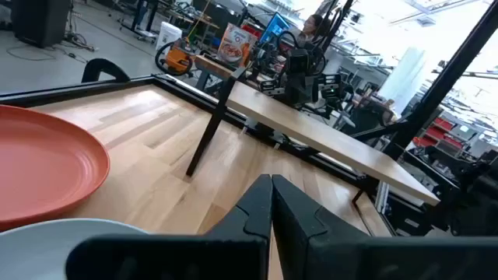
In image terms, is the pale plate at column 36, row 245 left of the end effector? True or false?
true
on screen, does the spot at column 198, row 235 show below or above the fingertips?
below
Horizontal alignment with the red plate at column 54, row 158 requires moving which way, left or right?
left
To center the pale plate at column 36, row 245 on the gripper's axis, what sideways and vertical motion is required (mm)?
left: 185mm, then down: 94mm
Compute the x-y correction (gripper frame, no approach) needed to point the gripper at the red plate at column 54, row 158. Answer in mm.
left: 261mm, then down: 73mm
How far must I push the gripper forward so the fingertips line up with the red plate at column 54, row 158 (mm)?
195mm
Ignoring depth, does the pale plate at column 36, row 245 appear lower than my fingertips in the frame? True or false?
true
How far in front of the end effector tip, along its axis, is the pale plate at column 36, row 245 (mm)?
66mm
